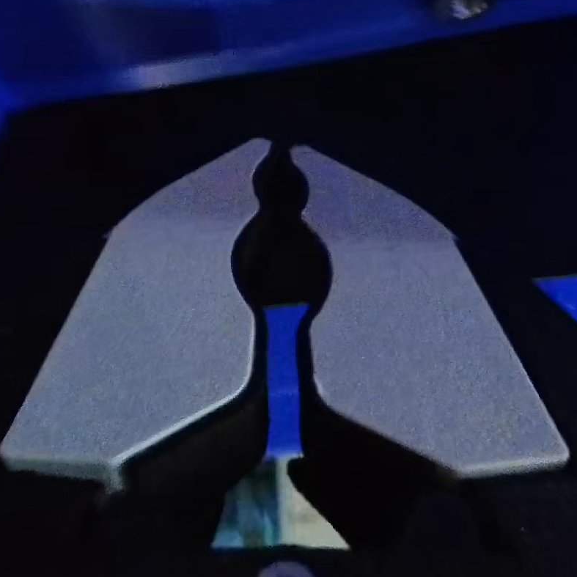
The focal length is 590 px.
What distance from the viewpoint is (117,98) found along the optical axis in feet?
0.57

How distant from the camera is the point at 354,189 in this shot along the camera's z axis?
0.347 ft

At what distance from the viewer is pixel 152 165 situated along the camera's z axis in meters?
0.16

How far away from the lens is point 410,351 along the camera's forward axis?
0.08 metres

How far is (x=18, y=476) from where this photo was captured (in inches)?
2.59

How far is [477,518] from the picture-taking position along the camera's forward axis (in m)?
0.06
